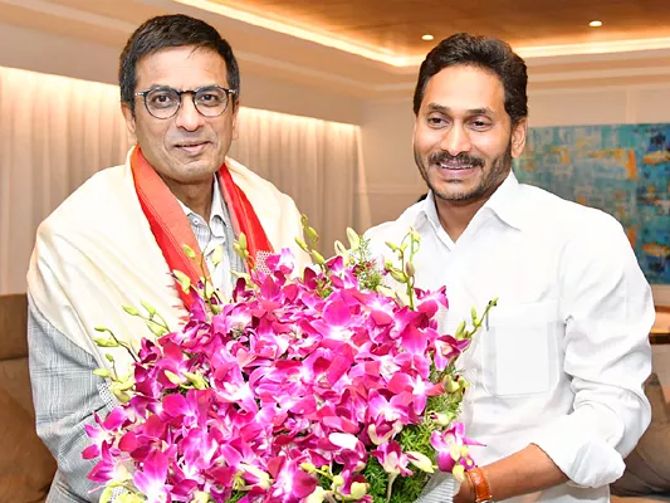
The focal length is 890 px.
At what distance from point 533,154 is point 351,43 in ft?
6.78

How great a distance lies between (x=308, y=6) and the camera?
241 inches

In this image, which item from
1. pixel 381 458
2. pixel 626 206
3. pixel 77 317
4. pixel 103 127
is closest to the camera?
pixel 381 458

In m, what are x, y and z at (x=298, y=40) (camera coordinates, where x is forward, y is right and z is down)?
(6.45, -0.26, -1.52)

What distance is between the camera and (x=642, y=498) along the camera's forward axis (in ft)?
11.7

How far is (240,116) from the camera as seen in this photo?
25.9ft

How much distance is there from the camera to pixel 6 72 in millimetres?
5514

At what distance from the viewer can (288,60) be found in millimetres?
7358

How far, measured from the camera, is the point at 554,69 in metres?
7.61

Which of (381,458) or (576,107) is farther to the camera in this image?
(576,107)

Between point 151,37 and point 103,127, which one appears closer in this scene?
point 151,37

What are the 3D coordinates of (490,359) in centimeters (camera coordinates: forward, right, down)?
(171, 30, 21)

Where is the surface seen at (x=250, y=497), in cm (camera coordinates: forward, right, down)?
(83, -8, 23)

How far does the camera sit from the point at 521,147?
1.83 m

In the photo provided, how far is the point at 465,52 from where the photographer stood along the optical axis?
1.70 metres

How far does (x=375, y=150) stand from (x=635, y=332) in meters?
8.18

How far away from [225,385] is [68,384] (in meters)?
0.76

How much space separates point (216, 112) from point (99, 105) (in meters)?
4.82

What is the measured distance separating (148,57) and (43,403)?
65 centimetres

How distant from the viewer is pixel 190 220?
1806mm

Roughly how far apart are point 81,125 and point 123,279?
4.86 meters

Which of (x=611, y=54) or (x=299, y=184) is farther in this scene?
(x=299, y=184)

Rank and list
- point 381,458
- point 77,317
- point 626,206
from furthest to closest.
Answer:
1. point 626,206
2. point 77,317
3. point 381,458
